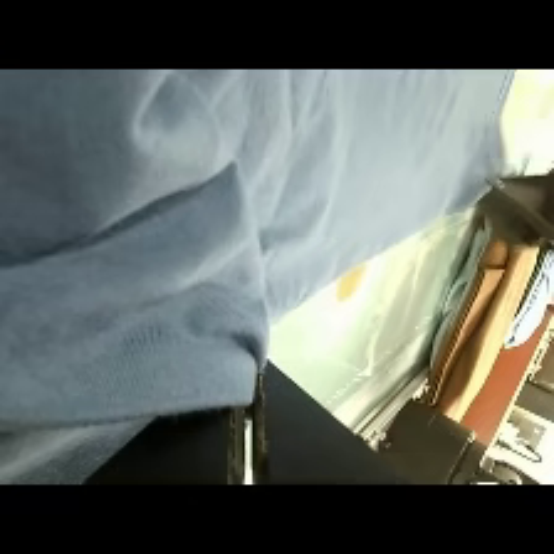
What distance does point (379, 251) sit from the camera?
354mm

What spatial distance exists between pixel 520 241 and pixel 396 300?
18.5cm

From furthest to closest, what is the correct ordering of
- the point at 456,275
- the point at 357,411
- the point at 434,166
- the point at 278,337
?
the point at 456,275 > the point at 357,411 > the point at 434,166 > the point at 278,337

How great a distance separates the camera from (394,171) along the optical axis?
32.2 cm

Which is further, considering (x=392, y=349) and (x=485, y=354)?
(x=485, y=354)

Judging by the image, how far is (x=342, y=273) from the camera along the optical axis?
0.315 meters

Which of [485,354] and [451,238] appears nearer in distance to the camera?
[451,238]

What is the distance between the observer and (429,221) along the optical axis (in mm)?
422

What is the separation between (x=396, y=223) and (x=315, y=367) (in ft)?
0.333

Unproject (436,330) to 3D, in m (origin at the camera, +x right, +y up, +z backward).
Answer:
(0.197, -0.048, -0.656)

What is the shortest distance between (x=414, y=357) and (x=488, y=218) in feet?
0.517

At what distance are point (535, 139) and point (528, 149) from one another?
0.93 inches

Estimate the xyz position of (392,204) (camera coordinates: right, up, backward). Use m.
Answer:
(0.077, 0.047, -0.341)

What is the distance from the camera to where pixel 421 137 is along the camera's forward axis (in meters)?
0.337

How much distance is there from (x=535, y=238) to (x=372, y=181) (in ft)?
1.093

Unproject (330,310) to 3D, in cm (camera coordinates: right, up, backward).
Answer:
(4.2, -1.4, -35.0)

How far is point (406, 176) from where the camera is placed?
0.343 meters

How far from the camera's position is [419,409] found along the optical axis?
62.0 cm

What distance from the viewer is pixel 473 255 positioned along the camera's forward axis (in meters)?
0.605

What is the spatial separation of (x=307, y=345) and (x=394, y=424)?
301mm

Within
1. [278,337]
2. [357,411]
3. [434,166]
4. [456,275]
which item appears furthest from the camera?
[456,275]

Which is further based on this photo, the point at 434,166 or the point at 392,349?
the point at 392,349

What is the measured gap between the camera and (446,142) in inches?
15.01
